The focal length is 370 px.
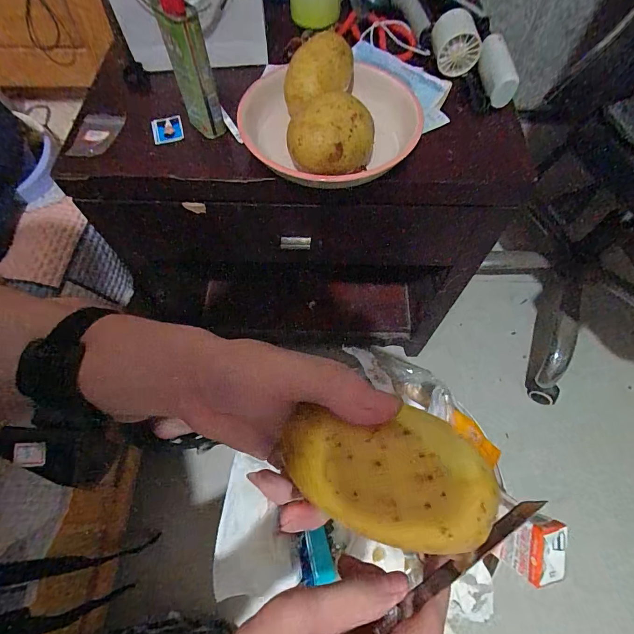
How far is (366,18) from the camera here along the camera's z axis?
519mm

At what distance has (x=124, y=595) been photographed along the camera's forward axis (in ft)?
1.93

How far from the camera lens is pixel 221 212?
18.48 inches

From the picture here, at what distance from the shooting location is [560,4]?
66.7 centimetres

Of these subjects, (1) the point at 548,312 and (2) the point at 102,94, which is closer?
(2) the point at 102,94

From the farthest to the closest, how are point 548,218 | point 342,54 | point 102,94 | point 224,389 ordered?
1. point 548,218
2. point 102,94
3. point 342,54
4. point 224,389

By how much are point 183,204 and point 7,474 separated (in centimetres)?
36.9

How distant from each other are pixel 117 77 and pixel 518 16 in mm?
720

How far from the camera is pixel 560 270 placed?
863mm

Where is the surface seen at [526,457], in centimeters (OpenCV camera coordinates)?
(46.6, 31.3, 81.9)

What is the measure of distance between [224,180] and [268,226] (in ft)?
0.30

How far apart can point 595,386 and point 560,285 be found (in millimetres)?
248

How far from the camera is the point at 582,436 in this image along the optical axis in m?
0.81

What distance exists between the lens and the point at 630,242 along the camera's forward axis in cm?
77.4

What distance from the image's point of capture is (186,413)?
214mm

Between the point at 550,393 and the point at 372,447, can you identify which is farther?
the point at 550,393

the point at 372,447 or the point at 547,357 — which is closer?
the point at 372,447

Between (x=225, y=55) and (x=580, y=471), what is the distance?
101.8 centimetres

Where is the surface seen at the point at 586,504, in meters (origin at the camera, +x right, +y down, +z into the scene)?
(0.555, 0.386, 0.758)

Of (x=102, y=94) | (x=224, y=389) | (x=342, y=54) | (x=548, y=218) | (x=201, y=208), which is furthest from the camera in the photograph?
(x=548, y=218)

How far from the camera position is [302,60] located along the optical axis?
0.40 meters

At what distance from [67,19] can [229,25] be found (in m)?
0.32

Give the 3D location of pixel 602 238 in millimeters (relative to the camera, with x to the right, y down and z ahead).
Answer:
(610, -168, 787)
